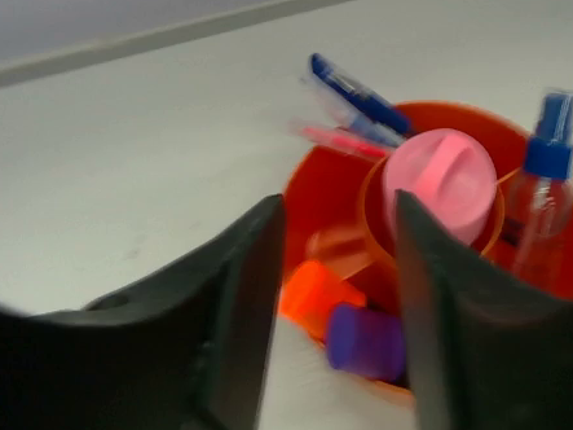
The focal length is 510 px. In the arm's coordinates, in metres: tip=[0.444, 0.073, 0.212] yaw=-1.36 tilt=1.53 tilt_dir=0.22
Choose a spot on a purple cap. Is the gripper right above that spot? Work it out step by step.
Purple cap: at (364, 339)
Going straight down, the gripper lands at: (364, 305)
Error right in the image ≈ 0.000 m
Error up in the image ≈ -0.015 m
Image right, in the arm's axes = (cos(yaw), sin(yaw)) = (cos(-1.36), sin(-1.36)) = (0.209, -0.978)
Image up, in the arm's axes = (-sin(yaw), cos(yaw)) = (0.978, 0.209)
Move = error right · image right + error up · image up = 0.000 · (0.209, -0.978) + (-0.015) · (0.978, 0.209) = (-0.015, -0.003) m
Target = tip + move = (0.444, 0.073) + (-0.015, -0.003) = (0.429, 0.070) m
Distance to move = √((-0.015)² + (-0.003)²) = 0.015 m
Lined up (within 0.02 m)? 0.015 < 0.02, so yes
